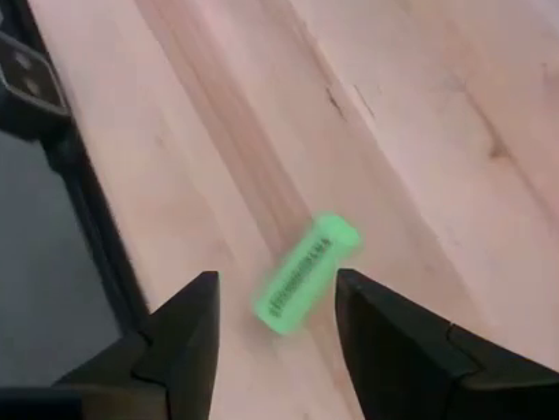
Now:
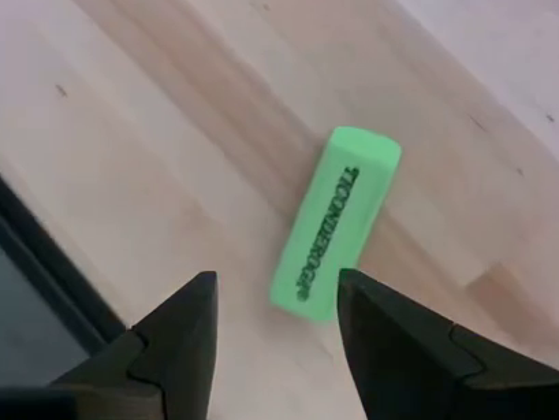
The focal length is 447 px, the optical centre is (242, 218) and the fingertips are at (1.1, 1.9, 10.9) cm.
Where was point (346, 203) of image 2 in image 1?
[316, 259]
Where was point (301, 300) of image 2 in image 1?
[275, 317]
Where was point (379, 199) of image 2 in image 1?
[337, 263]
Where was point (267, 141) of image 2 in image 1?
[278, 207]
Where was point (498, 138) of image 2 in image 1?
[421, 247]
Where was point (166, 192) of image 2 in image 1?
[204, 221]
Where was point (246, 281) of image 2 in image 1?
[238, 294]
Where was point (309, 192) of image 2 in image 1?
[296, 246]
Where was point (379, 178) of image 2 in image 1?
[341, 251]
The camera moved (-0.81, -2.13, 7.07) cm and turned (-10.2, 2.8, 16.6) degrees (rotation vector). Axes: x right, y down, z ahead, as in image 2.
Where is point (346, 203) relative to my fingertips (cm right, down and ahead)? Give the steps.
In image 1: (316, 259)
Lens distortion: small
Without the rotation = (316, 259) rotated by (10.2, -2.8, -16.6) degrees = (291, 161)
Parallax in x = 291 - 346 = -55 px
Pixels from centre = 291 - 242 = 49 px
Depth = (focal length * move right - pixels from centre * move ahead) / parallax = (447 * (-0.81) - 49 * 7.07) / (-55) = (-362.07 - 346.43) / (-55) = -708.5 / (-55) = 12.9 cm
Right of the camera = (x - centre x) * depth / focal length = (346 - 242) * 12.9 / 447 = 3.0 cm
Down from the camera = (y - centre y) * depth / focal length = (203 - 218) * 12.9 / 447 = -0.4 cm
From the fingertips = (right, down, depth) - fingertips = (3.0, -0.4, 12.9) - (1.1, 1.9, 10.9) = (1.9, -2.3, 2.0) cm
Would closing now pinch that exact spot? no
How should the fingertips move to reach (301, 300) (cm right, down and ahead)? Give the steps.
In image 1: (275, 317)
Lens distortion: small
Without the rotation = (275, 317) rotated by (10.2, -2.8, -16.6) degrees = (268, 227)
Parallax in y = 227 - 300 = -73 px
Pixels from centre = 227 - 218 = 9 px
Depth = (focal length * move down - pixels from centre * move ahead) / parallax = (447 * (-2.13) - 9 * 7.07) / (-73) = (-952.11 - 63.63) / (-73) = -1015.74 / (-73) = 13.9 cm
Right of the camera = (x - centre x) * depth / focal length = (301 - 242) * 13.9 / 447 = 1.8 cm
Down from the camera = (y - centre y) * depth / focal length = (300 - 218) * 13.9 / 447 = 2.5 cm
From the fingertips = (right, down, depth) - fingertips = (1.8, 2.5, 13.9) - (1.1, 1.9, 10.9) = (0.7, 0.6, 3.0) cm
Would closing now pinch that exact spot? no
